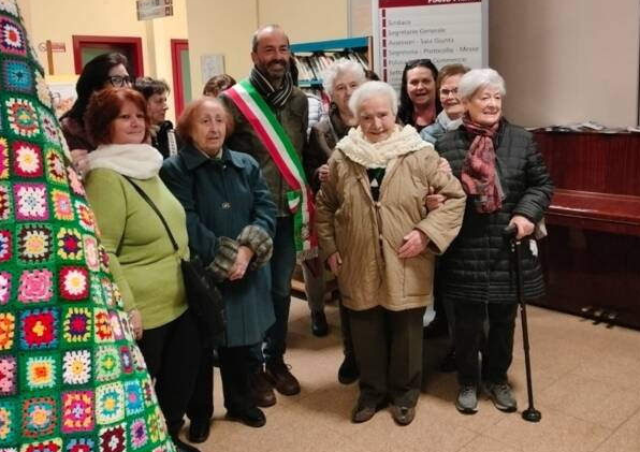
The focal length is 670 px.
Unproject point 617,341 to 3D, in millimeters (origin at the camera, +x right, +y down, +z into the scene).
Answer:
(1510, 588, 3416)

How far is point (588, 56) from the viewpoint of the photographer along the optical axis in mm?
3979

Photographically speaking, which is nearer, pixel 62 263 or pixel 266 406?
pixel 62 263

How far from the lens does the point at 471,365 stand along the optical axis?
2.71m

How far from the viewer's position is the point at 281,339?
2995 millimetres

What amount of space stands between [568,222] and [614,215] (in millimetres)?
259

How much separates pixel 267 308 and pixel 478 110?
1.08 m

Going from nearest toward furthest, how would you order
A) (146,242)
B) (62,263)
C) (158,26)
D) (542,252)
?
(62,263)
(146,242)
(542,252)
(158,26)

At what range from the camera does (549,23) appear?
4.14m

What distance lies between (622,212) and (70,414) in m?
2.96

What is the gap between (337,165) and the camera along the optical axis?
101 inches

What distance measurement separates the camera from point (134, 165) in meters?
1.93

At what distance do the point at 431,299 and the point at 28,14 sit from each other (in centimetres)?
286

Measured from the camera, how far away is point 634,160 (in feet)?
11.7

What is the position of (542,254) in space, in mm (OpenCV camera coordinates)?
(1314, 171, 3975)

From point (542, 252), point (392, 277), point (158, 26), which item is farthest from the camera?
point (158, 26)

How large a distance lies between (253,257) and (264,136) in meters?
0.59

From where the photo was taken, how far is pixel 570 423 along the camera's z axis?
2580 millimetres

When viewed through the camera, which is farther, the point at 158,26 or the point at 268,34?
the point at 158,26

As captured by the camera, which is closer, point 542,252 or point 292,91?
point 292,91

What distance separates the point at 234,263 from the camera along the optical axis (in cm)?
235

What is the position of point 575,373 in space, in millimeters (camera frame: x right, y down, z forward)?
(1161, 670, 3067)

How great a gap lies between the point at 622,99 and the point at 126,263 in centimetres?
310
